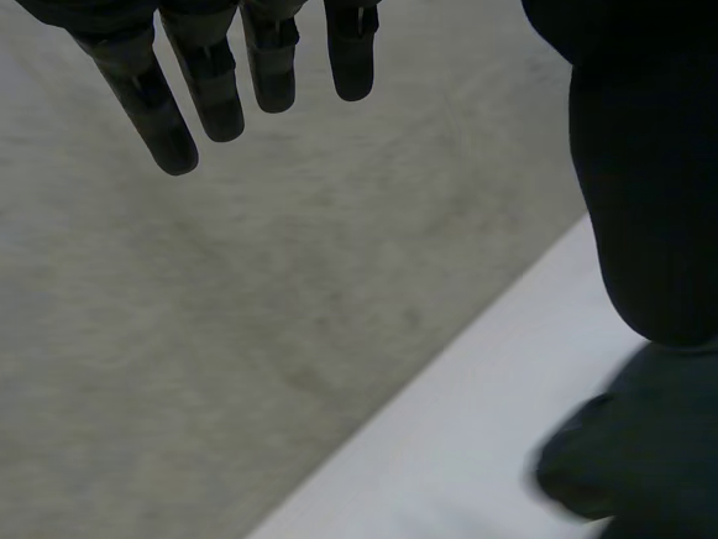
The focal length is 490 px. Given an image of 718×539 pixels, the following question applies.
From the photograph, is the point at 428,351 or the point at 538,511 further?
the point at 428,351

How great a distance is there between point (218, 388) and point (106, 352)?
0.453ft

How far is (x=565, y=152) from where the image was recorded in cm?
87.2

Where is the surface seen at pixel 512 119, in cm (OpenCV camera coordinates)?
(26.6, -26.1, 84.0)

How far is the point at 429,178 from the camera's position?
0.77 meters

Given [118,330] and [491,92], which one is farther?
[491,92]

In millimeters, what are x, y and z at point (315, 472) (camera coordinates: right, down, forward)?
(-58, 271, 642)

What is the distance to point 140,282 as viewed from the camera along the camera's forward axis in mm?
605

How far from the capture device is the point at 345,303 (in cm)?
68.9

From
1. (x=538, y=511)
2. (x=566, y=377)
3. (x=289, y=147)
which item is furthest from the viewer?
(x=289, y=147)

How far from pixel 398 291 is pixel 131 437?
39.7 centimetres

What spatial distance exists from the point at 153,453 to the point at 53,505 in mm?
112

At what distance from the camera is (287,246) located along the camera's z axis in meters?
0.67

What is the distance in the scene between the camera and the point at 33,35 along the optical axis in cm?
60.7

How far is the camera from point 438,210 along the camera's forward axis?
76.3cm

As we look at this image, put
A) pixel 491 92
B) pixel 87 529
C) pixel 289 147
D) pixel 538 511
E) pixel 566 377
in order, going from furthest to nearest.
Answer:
1. pixel 491 92
2. pixel 289 147
3. pixel 87 529
4. pixel 566 377
5. pixel 538 511

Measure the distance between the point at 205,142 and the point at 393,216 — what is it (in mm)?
285

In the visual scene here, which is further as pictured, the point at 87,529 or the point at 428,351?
the point at 428,351

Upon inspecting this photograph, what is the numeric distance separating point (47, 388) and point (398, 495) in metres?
0.41

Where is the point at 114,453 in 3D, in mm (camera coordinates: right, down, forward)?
(-287, 216, 567)

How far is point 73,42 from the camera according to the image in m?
0.62

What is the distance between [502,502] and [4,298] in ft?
1.86

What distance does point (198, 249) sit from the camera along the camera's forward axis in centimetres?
63.4
